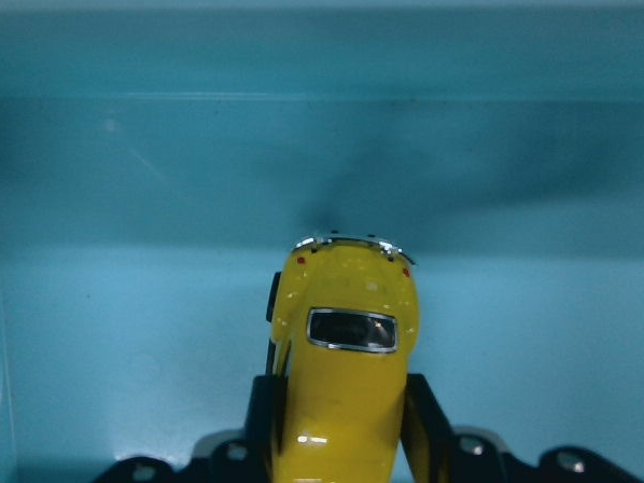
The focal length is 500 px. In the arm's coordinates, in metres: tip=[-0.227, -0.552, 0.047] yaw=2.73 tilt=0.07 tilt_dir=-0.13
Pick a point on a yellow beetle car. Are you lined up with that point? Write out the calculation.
Yellow beetle car: at (344, 304)
Where the gripper would land: (339, 408)
Offset right in the image: about 0.002 m
Offset up in the image: about 0.038 m
Image right, in the arm's axes = (cos(yaw), sin(yaw)) = (cos(2.73), sin(2.73)) = (-0.916, 0.400)
Image up, in the arm's axes = (-sin(yaw), cos(yaw)) = (-0.400, -0.916)
Move = offset right * image right + offset up * image up = 0.002 * (-0.916, 0.400) + 0.038 * (-0.400, -0.916) = (-0.017, -0.034) m
Goal = tip + move = (-0.227, -0.552) + (-0.017, -0.034) = (-0.244, -0.586) m
Length of the move = sqrt((-0.017)^2 + (-0.034)^2) = 0.038 m
Lined up (within 0.02 m)? 0.038 >= 0.02, so no
